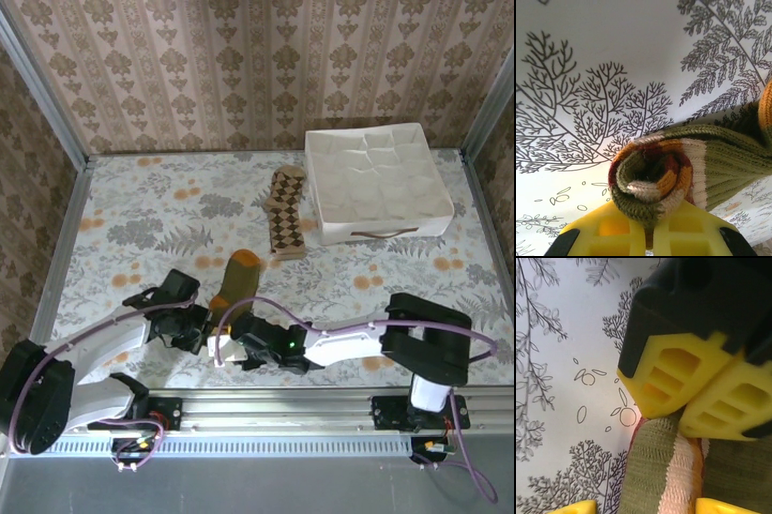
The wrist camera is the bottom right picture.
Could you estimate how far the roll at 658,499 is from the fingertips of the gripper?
About 0.6 cm
